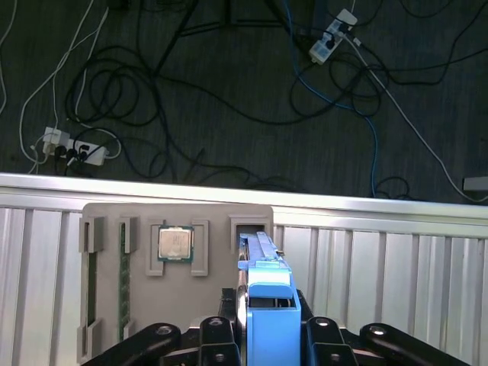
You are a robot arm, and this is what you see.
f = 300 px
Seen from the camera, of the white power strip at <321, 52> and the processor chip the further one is the white power strip.
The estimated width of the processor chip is 1.4 inches.
